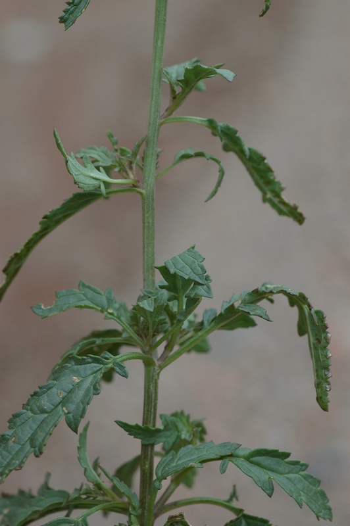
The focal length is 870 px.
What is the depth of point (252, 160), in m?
0.295
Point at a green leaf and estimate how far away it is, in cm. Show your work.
Position in the image: (308, 327)
Edges: (270, 283), (327, 409)
Size in pixels = √((327 - 270)² + (409 - 283)²) = 138 px
True size ≈ 4.2 cm
Distance from the camera = focal length × true size / size in pixels = 870 × 4.2 / 138 = 26.5 cm
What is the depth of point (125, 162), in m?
0.274
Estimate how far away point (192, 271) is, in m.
0.240
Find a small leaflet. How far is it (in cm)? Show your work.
Position in the image: (283, 477)
Edges: (237, 450), (331, 509)
Size in pixels = √((331 - 237)² + (509 - 450)²) = 111 px
True size ≈ 3.2 cm
Distance from the camera = focal length × true size / size in pixels = 870 × 3.2 / 111 = 25.1 cm
